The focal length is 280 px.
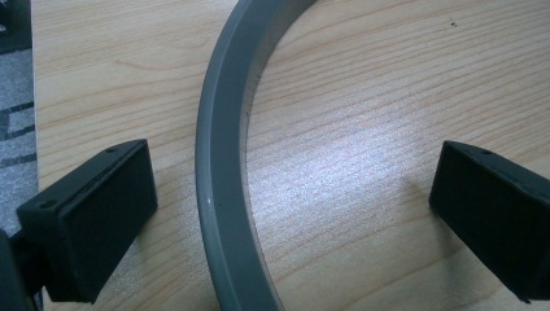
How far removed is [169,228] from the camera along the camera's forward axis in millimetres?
92

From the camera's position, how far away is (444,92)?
11.5 cm

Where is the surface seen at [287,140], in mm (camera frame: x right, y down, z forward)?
(5, -6, 105)

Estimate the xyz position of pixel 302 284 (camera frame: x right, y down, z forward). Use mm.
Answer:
(9, 40, 86)

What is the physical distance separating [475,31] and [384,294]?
12.3 cm

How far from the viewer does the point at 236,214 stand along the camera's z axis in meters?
0.076

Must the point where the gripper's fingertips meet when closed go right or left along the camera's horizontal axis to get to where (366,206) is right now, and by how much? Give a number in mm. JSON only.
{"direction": "right", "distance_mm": 27}

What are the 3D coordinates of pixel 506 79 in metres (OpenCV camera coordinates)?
(0.098, -0.032, 0.118)

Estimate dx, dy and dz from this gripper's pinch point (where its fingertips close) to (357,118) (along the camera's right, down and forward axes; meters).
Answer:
(0.027, -0.010, 0.002)

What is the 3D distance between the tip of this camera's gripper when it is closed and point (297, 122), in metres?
0.009

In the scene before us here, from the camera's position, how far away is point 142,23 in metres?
0.127

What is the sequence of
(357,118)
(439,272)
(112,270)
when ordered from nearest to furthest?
(112,270), (439,272), (357,118)

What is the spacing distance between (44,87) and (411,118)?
147 mm

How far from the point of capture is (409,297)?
3.36 inches

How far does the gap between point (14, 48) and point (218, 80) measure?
3.969ft

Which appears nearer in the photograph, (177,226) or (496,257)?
(496,257)

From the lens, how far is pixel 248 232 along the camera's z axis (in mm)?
76

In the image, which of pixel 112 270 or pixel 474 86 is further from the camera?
pixel 474 86

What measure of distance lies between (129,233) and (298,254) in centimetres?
5.0

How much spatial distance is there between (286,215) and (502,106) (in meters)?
0.098

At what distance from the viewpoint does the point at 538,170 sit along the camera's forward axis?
10.2cm

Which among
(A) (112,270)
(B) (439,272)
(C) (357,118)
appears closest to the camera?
(A) (112,270)

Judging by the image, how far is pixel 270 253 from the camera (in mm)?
89

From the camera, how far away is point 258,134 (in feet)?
0.347

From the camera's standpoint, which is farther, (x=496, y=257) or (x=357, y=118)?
(x=357, y=118)

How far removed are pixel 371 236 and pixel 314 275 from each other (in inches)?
0.89

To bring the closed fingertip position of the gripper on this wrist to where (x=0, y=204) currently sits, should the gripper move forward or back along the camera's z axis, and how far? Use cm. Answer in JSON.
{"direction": "forward", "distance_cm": 61.2}
